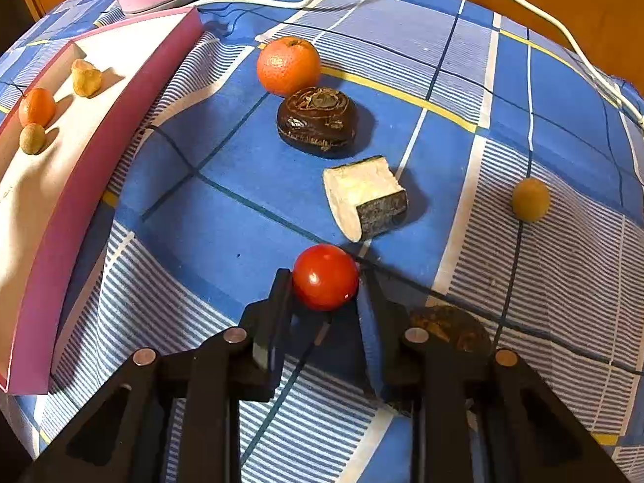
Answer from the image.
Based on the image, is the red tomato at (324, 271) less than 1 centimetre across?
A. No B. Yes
A. No
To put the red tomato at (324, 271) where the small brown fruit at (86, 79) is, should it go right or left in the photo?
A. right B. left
B. left
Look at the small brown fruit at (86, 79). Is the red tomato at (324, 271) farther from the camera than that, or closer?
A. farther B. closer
B. closer
